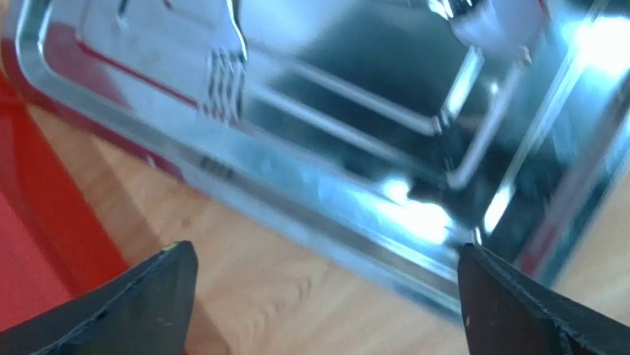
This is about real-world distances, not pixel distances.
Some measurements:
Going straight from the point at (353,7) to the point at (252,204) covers 121 millimeters.
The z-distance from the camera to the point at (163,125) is 329 millimeters.
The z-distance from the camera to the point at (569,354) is 81 millimeters.
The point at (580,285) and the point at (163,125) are 248 millimeters apart.
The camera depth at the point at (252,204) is 315 millimeters.
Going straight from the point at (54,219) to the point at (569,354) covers 294 millimeters.
